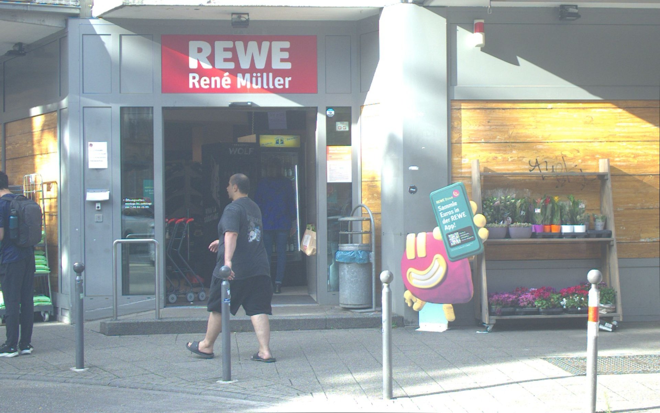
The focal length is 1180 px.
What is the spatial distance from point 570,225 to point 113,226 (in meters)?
5.11

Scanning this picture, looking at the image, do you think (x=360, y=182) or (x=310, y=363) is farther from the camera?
(x=360, y=182)

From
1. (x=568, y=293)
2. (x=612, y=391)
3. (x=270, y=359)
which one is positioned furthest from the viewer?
(x=568, y=293)

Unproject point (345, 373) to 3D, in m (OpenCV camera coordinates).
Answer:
(0.15, 1.44, 9.98)

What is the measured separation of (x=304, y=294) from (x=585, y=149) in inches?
173

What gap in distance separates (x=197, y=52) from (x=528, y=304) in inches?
185

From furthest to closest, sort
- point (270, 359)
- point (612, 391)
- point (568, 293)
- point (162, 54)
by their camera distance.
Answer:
point (162, 54)
point (568, 293)
point (270, 359)
point (612, 391)

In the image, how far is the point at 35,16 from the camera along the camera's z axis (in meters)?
13.3

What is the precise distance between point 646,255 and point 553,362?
3.07 meters

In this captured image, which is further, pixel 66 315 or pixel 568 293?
pixel 66 315

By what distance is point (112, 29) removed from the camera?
13455 millimetres

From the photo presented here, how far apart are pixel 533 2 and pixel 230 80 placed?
3950 millimetres

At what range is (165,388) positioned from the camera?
9.75 metres

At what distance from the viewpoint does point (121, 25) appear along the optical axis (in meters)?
13.5

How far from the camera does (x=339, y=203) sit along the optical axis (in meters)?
13.8

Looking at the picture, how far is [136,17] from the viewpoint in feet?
44.0

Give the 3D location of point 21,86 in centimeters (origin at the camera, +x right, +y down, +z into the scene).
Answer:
(-401, -150, 1543)

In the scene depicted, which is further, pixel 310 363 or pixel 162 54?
pixel 162 54

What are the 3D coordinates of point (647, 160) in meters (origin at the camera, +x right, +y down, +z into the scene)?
(3.51, -0.45, 12.93)

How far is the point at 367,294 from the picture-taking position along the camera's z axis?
43.1 ft

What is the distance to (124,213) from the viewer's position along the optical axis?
1346 centimetres

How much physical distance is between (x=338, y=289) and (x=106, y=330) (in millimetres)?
2776

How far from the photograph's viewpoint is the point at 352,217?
545 inches
